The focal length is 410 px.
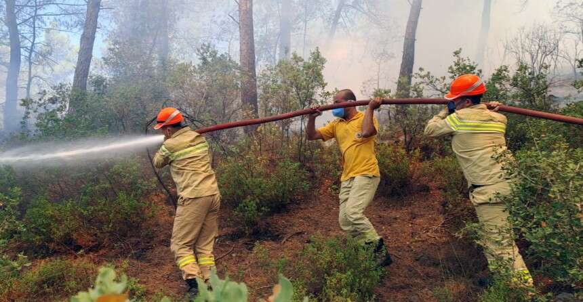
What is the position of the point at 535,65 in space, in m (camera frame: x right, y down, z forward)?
(7.23, -2.54, 12.11)

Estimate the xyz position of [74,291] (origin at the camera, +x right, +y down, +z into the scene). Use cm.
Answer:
(-213, 138, 401)

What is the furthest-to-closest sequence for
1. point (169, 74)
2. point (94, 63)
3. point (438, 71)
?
1. point (94, 63)
2. point (438, 71)
3. point (169, 74)

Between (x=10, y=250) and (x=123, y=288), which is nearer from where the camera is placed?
(x=123, y=288)

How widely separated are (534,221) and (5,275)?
4.60m

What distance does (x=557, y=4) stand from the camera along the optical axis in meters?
20.9

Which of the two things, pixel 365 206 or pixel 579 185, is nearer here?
pixel 579 185

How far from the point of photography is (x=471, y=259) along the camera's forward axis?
14.1 ft

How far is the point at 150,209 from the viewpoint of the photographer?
562 centimetres

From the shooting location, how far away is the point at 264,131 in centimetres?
766

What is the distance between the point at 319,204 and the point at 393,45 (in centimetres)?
2185

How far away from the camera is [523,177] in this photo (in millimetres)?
3000

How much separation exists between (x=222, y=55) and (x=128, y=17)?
1600cm

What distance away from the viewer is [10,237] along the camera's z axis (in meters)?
5.27

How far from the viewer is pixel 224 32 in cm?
3047

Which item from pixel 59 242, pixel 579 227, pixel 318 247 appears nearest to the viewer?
pixel 579 227

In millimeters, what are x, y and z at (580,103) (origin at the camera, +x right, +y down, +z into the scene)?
(3665, -597, 5188)

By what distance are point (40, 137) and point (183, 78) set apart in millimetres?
2812

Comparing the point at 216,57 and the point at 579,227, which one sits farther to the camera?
the point at 216,57

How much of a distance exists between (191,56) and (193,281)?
2810cm

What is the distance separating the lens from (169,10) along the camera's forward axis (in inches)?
902

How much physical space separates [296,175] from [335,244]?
7.80 ft

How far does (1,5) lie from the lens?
21.6 m
